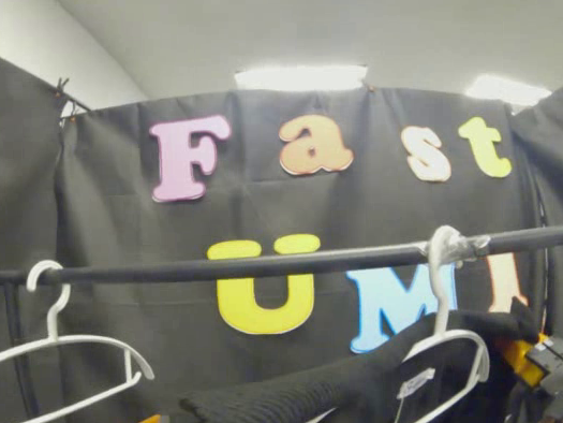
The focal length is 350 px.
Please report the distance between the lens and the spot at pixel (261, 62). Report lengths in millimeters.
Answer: 2637 millimeters.
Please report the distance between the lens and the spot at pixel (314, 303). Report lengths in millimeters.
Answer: 894 millimeters.
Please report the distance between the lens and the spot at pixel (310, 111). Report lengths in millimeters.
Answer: 1169 millimeters.
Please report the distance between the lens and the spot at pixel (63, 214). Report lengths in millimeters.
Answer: 1001 millimeters.
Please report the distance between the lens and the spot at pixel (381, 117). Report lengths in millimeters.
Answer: 1148 millimeters.
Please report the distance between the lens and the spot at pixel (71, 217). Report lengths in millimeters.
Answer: 989 millimeters.
